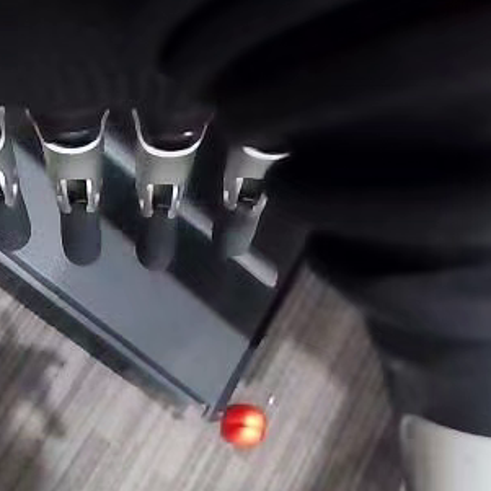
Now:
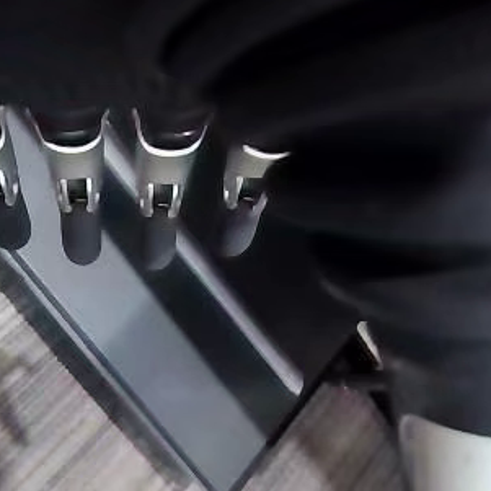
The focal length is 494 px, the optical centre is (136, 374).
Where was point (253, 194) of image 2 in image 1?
on the gripper
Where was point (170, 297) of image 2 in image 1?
[115, 211]
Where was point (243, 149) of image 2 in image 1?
on the gripper
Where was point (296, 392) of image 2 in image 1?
[271, 284]
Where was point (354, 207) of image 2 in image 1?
on the gripper
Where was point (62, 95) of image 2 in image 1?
on the gripper
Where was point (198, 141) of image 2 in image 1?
on the gripper
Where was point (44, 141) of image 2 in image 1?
on the gripper
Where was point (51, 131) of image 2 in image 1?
on the gripper
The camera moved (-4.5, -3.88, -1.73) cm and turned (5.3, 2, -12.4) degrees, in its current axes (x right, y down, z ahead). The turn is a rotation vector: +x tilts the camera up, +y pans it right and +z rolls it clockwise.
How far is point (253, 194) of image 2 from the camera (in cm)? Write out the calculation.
Match in image 1: it moves with the camera, so can't triangulate
Depth by eye: about 13.8 cm
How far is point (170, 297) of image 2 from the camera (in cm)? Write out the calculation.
Match in image 1: (115, 211)
Lens distortion: small
Without the rotation = (115, 211) rotated by (-5.3, -2, 12.4) degrees = (128, 257)
Disparity in x = 128 - 170 = -42 px
Pixels from centre = 128 - 136 = -8 px
Depth = (focal length * move right - pixels from centre * move ahead) / disparity = (494 * (-4.5) - (-8) * (-1.73)) / (-42) = (-2223 - 13.84) / (-42) = -2236.84 / (-42) = 53.3 cm
